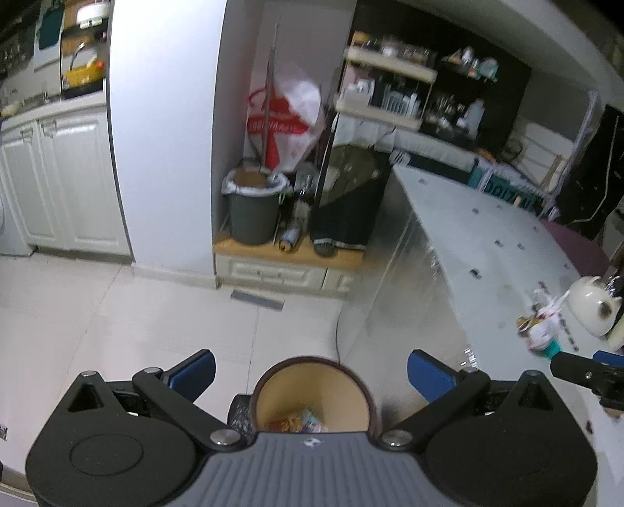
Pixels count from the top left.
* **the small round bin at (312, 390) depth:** 65.6 centimetres
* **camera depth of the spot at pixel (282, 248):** 119.7 centimetres
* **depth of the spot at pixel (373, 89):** 81.7 centimetres
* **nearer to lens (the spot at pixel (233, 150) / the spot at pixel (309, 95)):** the spot at pixel (309, 95)
